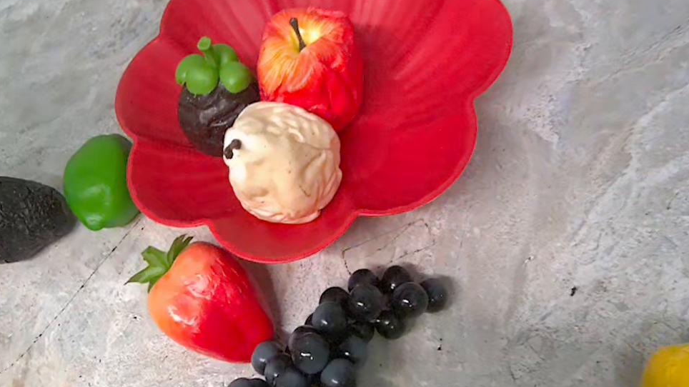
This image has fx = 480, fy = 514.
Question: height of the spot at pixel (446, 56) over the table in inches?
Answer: 0.9

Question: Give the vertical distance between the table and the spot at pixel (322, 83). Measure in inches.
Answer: 2.2

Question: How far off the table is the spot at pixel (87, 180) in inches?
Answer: 1.8

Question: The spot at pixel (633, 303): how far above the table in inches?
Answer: 0.0

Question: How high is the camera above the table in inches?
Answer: 10.7

